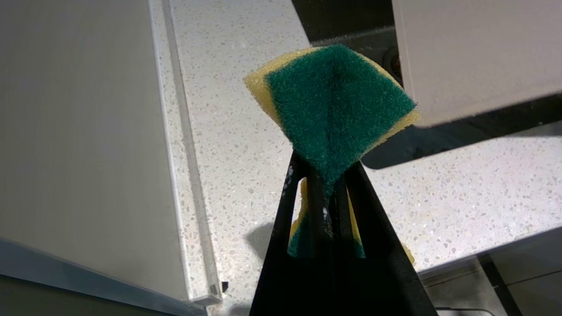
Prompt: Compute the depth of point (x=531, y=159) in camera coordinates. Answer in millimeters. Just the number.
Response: 317

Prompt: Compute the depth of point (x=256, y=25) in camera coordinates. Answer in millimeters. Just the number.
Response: 437

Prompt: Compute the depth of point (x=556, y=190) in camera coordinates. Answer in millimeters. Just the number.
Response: 302

